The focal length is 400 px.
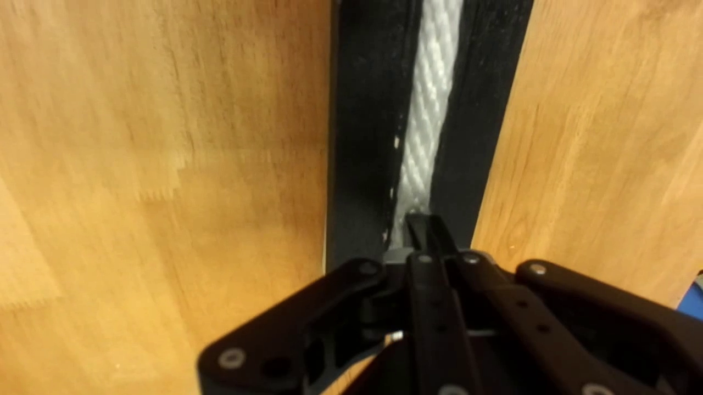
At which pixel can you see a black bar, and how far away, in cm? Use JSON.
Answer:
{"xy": [368, 136], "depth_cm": 14.9}

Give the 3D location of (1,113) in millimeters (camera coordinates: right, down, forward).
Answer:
(-152, -38, 174)

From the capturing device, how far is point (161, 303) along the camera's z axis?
0.245m

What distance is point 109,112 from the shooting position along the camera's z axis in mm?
182

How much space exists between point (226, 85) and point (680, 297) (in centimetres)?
39.4

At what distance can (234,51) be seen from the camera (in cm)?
17.8

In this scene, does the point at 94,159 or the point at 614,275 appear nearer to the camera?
the point at 94,159

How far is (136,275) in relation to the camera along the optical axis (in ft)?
0.758

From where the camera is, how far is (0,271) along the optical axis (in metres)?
0.214

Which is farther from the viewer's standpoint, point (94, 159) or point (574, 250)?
point (574, 250)

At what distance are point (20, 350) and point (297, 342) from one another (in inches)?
9.84

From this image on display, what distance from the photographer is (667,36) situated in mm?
213

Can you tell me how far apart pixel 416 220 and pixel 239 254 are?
0.399ft

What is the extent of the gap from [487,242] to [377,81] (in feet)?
0.548

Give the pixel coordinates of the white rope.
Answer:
[425, 120]

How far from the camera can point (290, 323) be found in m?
0.096

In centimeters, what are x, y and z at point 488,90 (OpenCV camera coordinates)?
(4.9, -4.0, 14.8)

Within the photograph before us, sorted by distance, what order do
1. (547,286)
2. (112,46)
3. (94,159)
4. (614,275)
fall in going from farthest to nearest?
(614,275) → (94,159) → (112,46) → (547,286)

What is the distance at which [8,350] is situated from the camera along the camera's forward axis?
0.794 ft
